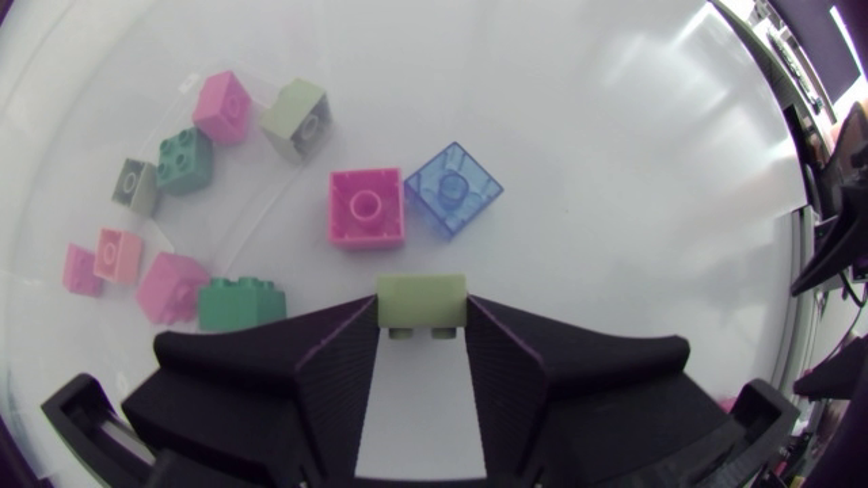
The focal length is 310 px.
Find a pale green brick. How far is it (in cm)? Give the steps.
Pixel: (422, 293)
Opposite edges: (421, 275), (421, 328)
Size in pixels = 328 - 275 = 53 px
Real size ≈ 1.8 cm
Depth = focal length * real size / size in pixels = 310 * 1.8 / 53 = 10.5 cm
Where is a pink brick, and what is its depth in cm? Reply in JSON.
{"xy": [365, 208], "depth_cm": 13.1}
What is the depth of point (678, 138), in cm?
17.2
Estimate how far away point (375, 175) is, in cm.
13.0
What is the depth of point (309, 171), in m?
0.154
